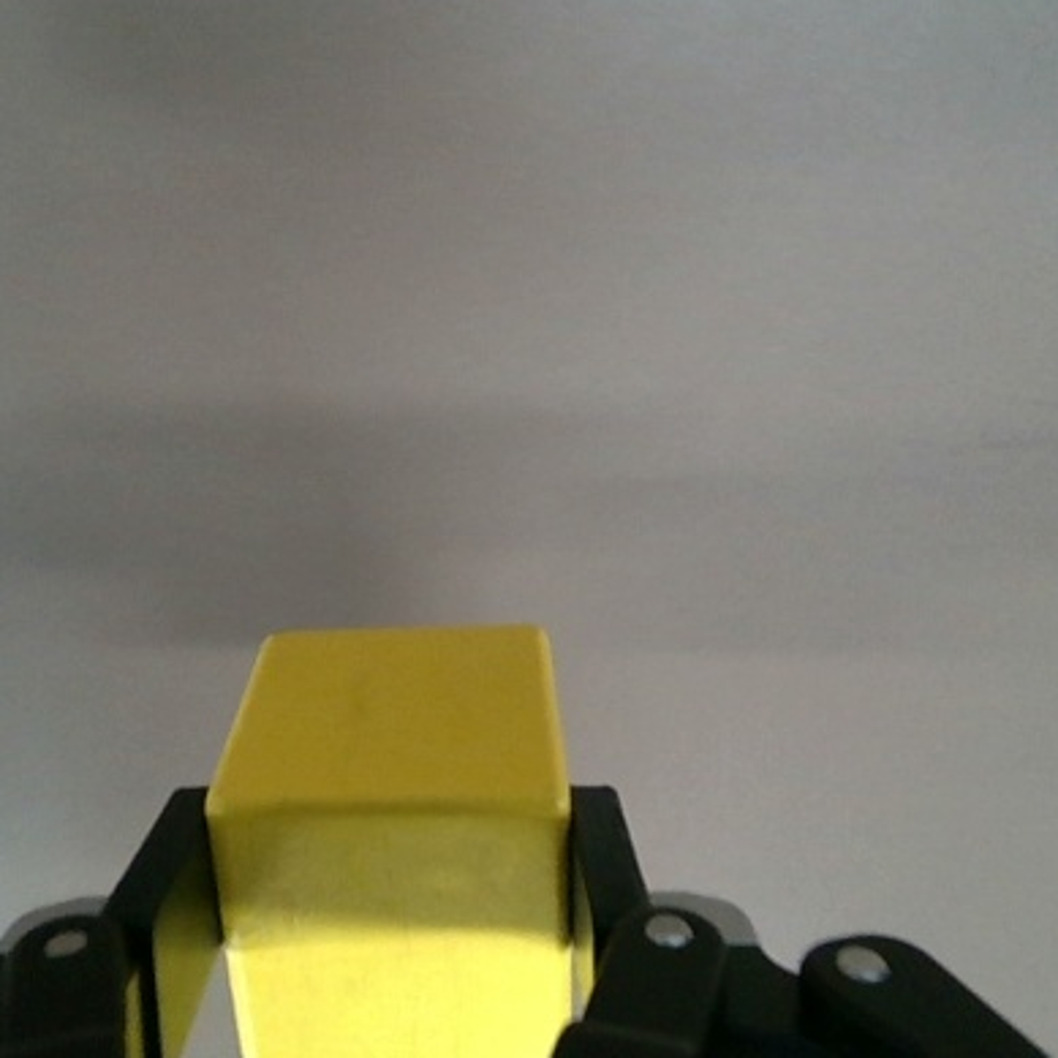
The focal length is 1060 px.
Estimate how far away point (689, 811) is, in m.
0.305
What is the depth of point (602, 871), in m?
0.131
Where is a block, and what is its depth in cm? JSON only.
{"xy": [395, 888], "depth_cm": 13.6}
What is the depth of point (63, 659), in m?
0.285
